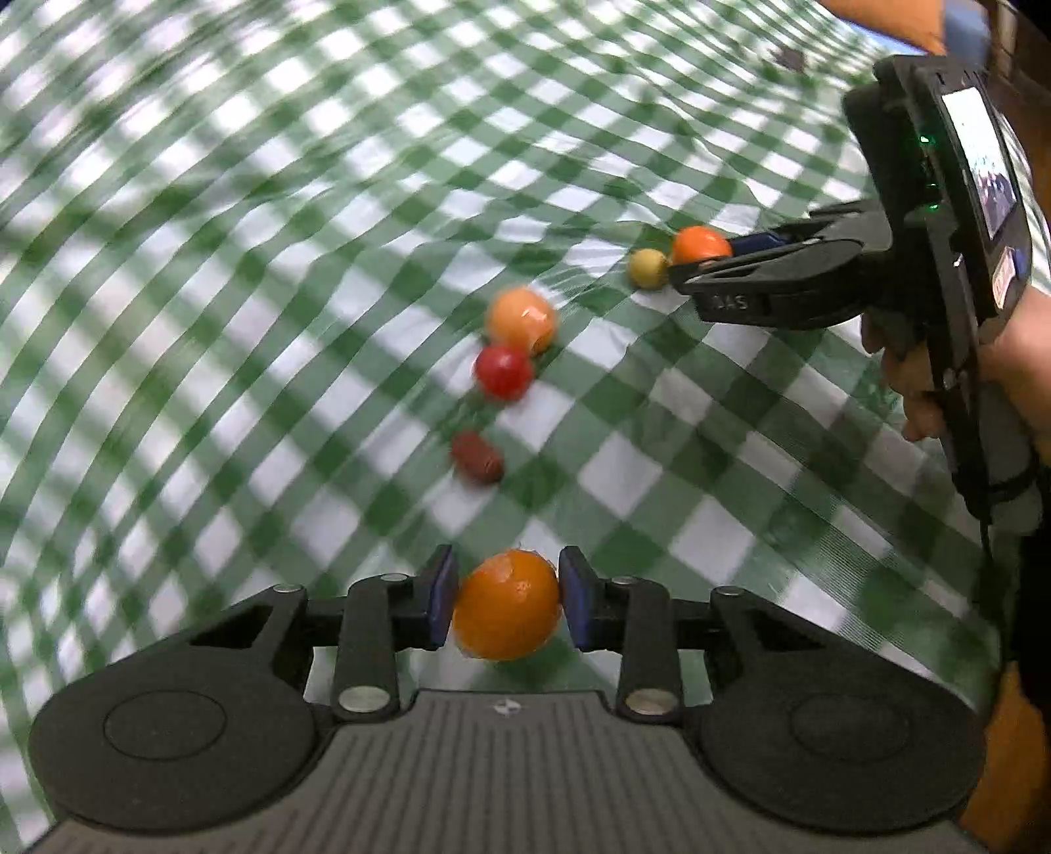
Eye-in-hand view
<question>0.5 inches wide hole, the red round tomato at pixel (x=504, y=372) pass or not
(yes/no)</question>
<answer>no</answer>
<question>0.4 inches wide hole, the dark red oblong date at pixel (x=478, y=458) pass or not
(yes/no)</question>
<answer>no</answer>
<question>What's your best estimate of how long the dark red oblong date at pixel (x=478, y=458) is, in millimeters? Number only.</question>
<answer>32</answer>
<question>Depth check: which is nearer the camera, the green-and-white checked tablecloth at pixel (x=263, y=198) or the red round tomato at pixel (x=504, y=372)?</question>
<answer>red round tomato</answer>
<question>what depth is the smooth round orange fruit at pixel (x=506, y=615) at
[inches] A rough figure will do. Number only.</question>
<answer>5</answer>
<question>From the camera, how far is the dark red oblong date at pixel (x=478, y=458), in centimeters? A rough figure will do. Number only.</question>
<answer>24</answer>
